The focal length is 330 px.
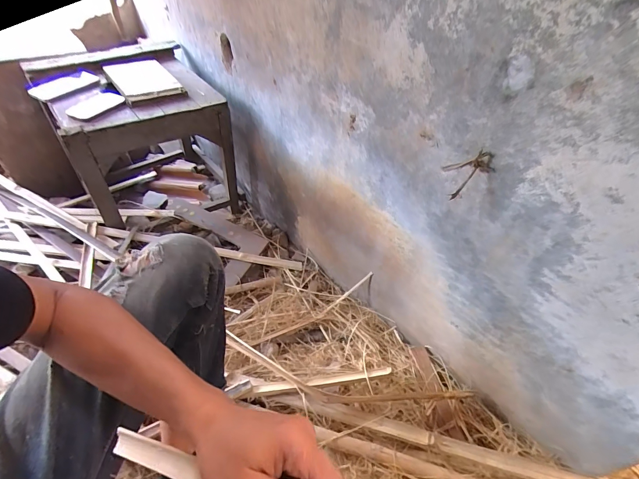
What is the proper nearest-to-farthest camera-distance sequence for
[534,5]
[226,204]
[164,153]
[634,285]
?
[534,5] → [634,285] → [226,204] → [164,153]

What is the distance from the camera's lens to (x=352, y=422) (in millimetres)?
711

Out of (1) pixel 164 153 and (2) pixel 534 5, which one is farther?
(1) pixel 164 153

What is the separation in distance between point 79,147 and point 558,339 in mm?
1107

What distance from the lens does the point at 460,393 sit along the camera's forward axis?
0.736m

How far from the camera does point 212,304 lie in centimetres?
51.5

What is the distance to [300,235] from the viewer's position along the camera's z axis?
113.2cm

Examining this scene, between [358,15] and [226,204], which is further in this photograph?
[226,204]

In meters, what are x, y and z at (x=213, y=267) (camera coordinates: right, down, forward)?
(-0.160, 0.043, 0.502)

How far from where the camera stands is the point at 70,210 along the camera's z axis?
1.101 meters

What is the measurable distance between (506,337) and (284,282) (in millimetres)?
619

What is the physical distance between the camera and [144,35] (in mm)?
1467

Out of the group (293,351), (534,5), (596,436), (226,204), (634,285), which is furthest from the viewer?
(226,204)

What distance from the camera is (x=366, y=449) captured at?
68.0 centimetres

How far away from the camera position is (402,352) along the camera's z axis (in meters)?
0.851

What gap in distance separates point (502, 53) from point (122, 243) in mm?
1054

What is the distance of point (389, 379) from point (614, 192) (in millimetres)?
578

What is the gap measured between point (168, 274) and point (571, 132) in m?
0.558

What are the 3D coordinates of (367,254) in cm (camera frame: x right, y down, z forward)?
(12.6, 4.1, 87.9)

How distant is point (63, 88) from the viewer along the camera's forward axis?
108.0 centimetres

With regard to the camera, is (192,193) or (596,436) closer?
(596,436)

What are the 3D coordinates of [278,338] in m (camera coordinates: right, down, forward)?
(-0.109, 0.266, 0.894)

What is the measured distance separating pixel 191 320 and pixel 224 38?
2.924 ft
